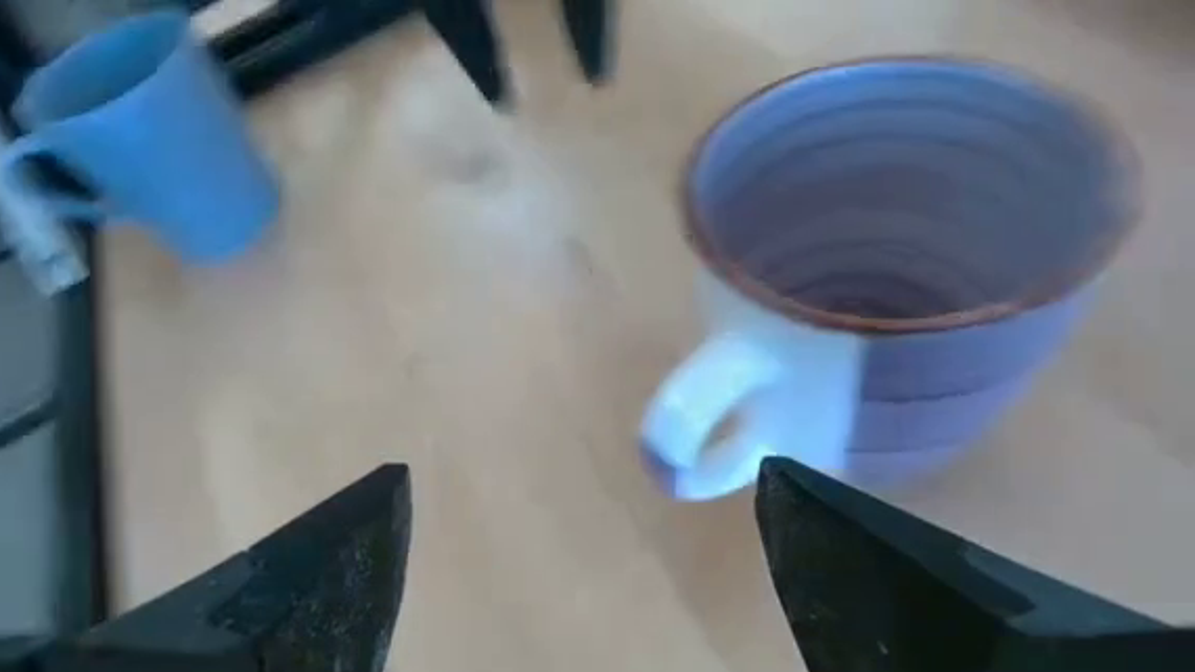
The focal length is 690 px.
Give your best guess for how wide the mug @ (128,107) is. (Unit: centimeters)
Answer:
about 11.1 cm
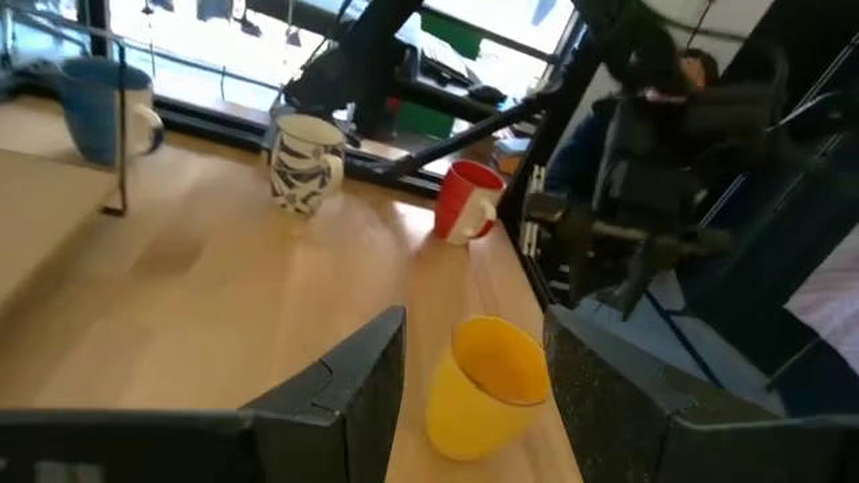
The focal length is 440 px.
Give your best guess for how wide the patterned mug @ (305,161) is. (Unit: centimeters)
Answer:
about 9.2 cm
